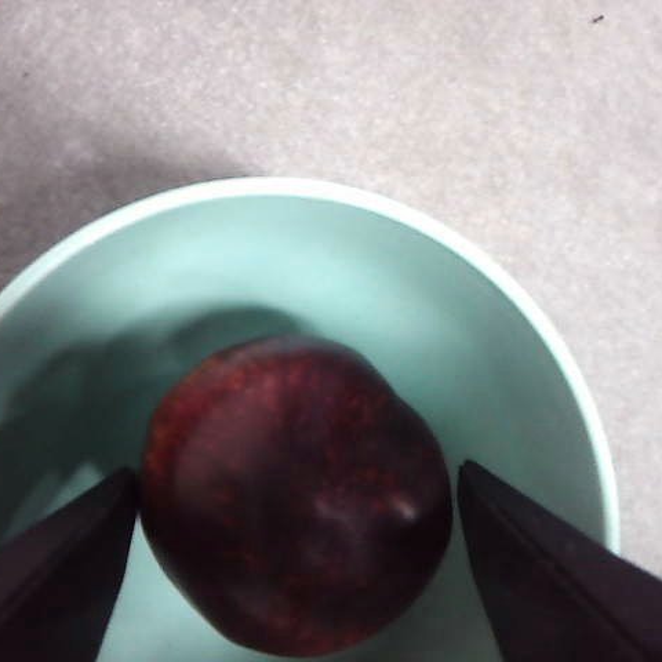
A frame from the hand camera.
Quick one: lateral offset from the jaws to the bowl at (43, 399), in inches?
left 2.1 inches
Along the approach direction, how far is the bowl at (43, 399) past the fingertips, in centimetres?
around 0.9 centimetres
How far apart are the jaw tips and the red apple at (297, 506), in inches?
around 1.1 inches
